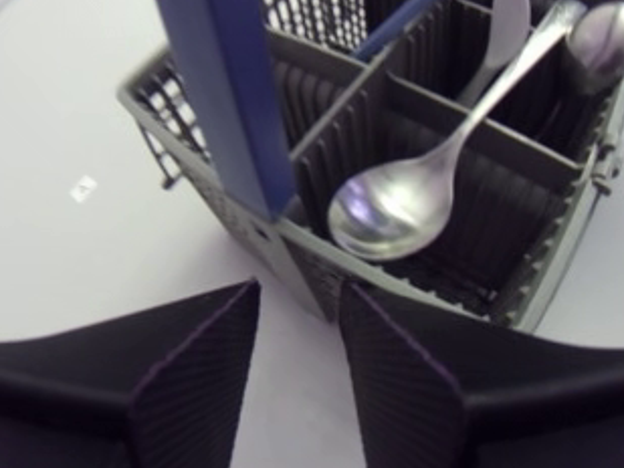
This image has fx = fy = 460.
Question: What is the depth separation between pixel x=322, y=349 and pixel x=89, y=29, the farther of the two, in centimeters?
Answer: 15.0

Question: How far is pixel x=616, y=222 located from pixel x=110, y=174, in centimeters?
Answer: 31.4

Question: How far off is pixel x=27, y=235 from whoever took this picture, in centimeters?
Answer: 27.2

